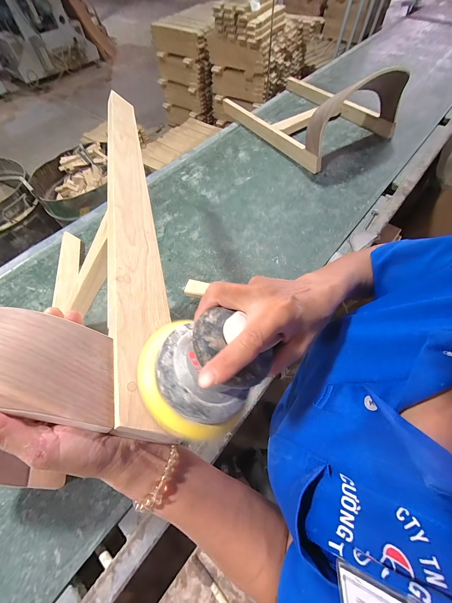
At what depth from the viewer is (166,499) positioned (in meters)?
0.202

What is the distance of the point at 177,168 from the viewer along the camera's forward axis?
1.015m

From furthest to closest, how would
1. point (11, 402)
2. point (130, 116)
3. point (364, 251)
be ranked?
point (130, 116) → point (364, 251) → point (11, 402)

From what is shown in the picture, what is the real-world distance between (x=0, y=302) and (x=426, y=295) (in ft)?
3.305

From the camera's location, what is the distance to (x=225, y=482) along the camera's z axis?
0.246 meters

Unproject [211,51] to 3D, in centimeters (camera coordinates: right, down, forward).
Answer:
(-8.7, -154.2, 144.1)

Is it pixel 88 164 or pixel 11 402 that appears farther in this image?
pixel 88 164

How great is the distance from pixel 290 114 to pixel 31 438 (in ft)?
5.274

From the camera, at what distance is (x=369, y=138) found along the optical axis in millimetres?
1166

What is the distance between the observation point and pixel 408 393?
17.2cm

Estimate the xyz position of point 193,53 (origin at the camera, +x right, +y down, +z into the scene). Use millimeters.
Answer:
(-204, -1568, 1479)

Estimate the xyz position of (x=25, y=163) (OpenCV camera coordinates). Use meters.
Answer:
(-1.730, -1.187, 2.013)

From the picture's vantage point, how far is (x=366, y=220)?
34.09 inches

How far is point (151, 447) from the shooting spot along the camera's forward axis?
8.35 inches

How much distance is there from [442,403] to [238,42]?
193.3 cm

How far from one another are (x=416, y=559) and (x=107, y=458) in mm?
206

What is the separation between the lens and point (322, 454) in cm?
19.2

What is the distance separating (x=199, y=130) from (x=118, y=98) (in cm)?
145.7

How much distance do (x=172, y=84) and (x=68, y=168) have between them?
1003 millimetres

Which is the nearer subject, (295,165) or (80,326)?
(80,326)

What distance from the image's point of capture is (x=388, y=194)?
3.154ft

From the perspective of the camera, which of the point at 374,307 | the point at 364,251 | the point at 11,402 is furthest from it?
the point at 364,251

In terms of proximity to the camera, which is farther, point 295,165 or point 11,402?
point 295,165
